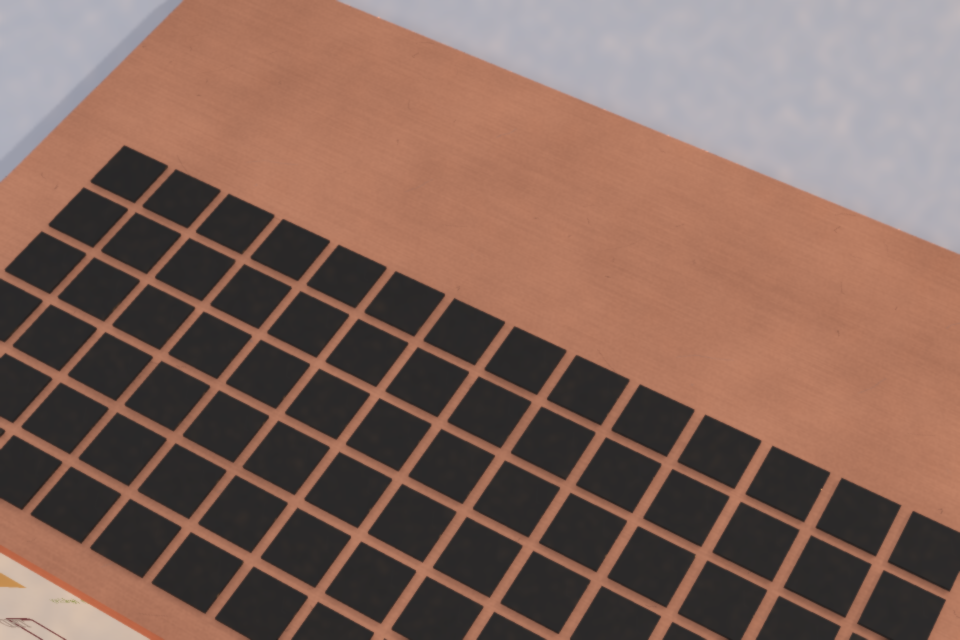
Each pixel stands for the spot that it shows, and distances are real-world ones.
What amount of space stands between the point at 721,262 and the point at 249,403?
0.445ft

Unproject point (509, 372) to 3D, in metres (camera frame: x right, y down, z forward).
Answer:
(0.008, 0.014, 0.432)

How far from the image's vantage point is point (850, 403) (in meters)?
0.425

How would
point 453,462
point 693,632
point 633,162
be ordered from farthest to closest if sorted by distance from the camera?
point 633,162
point 453,462
point 693,632

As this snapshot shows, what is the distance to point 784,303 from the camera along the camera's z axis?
0.445 metres

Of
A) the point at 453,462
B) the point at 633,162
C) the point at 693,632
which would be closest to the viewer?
the point at 693,632

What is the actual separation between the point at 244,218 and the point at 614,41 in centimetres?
13.9

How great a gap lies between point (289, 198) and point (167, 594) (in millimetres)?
128

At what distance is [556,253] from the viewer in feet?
1.499

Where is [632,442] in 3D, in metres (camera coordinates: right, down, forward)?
(0.039, 0.031, 0.419)

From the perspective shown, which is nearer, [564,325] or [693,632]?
[693,632]

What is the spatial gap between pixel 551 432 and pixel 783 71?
0.533 ft

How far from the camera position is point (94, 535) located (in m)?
0.406

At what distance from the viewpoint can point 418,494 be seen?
41.0cm

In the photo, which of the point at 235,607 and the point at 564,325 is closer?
the point at 235,607

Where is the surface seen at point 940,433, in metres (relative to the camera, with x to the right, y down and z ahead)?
(0.118, 0.029, 0.420)

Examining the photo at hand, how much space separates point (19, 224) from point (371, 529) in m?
0.145

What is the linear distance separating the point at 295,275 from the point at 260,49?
92 mm

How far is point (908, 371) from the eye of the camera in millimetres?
431

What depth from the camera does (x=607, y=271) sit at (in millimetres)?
453

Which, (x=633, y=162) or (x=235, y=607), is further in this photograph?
(x=633, y=162)

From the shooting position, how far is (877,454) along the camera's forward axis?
0.416m

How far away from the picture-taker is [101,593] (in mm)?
396
